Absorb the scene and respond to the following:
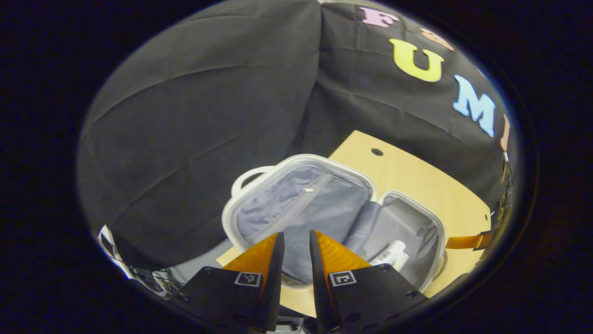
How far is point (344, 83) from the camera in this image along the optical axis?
78.1cm

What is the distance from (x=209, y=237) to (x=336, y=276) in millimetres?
1120

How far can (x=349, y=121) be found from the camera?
90.9 cm

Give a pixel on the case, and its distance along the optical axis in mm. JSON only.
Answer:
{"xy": [324, 204], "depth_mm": 310}

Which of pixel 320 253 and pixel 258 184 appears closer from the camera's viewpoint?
pixel 320 253

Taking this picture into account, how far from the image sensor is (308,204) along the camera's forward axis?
0.312 meters

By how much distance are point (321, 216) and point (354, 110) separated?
2.783 feet

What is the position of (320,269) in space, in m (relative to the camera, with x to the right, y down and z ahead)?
(0.016, 0.072, 0.075)

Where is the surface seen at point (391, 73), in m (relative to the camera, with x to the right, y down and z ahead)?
(0.561, -0.647, 0.550)

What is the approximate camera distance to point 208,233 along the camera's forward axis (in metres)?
0.813

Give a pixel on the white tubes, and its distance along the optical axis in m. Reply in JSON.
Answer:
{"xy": [394, 254], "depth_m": 0.202}

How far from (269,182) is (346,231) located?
0.202 meters

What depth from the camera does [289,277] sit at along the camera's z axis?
18.7 centimetres

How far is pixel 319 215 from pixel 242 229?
0.159 m

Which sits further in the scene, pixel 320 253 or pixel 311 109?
pixel 311 109

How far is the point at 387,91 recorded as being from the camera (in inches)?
25.17

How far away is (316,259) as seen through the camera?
89 mm

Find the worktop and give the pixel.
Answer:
(417, 180)

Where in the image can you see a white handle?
(243, 177)

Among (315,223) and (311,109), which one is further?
(311,109)

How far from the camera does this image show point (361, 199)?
0.307m
